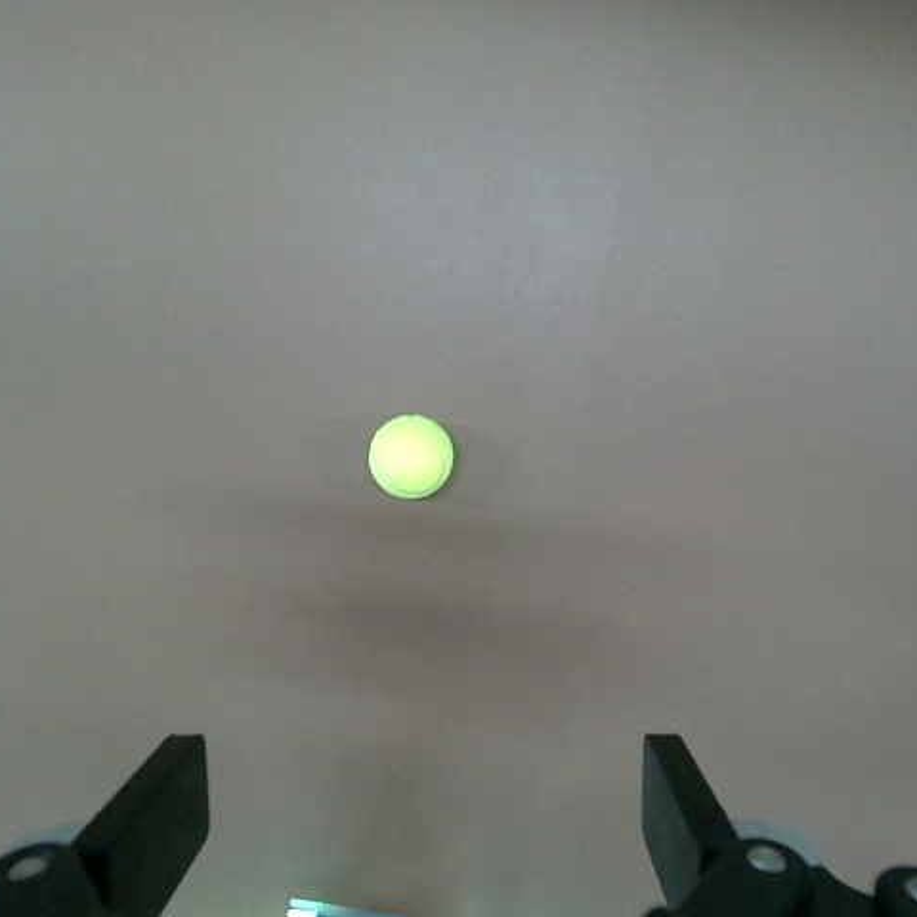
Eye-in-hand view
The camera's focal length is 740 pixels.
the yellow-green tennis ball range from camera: 0.561 m
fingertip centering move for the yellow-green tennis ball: 0.038 m left / 0.041 m up
